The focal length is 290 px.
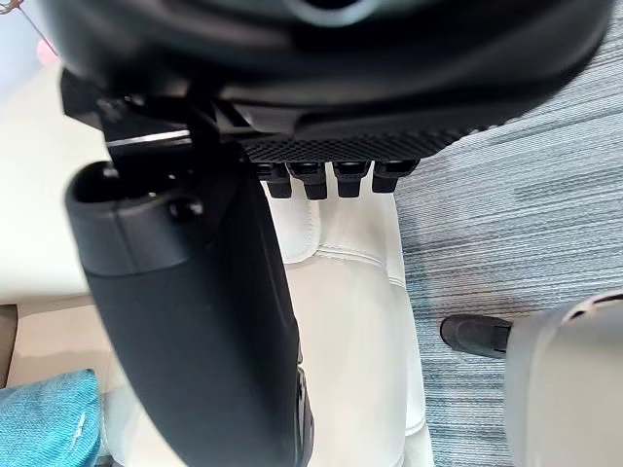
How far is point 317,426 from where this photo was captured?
0.740 ft

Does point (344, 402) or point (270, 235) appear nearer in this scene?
point (270, 235)

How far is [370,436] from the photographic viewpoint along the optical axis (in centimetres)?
23.1

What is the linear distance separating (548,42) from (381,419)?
0.265 meters

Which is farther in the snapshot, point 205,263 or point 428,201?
point 428,201

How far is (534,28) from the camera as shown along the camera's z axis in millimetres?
40

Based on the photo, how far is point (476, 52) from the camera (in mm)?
41

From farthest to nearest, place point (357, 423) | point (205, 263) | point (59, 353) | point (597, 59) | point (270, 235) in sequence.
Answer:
point (597, 59), point (59, 353), point (357, 423), point (270, 235), point (205, 263)

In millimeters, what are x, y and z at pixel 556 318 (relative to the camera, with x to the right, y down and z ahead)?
(186, 63, 230)

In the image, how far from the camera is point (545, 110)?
58.0cm

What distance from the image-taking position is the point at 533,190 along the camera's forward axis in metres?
0.557

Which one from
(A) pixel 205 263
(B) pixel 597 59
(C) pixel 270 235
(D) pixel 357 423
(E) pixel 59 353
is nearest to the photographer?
(A) pixel 205 263

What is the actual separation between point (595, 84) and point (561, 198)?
9.61 inches

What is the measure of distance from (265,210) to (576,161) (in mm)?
693

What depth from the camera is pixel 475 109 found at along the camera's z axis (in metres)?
0.049

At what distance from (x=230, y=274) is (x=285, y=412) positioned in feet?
0.122

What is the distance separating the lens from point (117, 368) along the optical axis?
0.314 m

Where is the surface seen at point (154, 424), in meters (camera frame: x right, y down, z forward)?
(-0.032, 0.037, 0.057)

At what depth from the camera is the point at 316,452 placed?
22.0 cm

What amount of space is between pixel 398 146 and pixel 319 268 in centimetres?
20.4

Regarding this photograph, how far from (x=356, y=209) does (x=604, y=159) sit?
0.550m

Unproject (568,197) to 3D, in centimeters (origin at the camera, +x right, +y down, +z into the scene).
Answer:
(45.6, -7.3, 53.3)

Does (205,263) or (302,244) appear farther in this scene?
(302,244)
